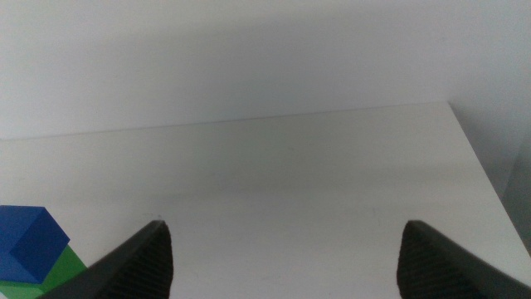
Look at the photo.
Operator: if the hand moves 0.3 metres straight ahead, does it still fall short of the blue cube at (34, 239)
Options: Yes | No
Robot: No
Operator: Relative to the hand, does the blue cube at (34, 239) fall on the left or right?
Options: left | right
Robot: left
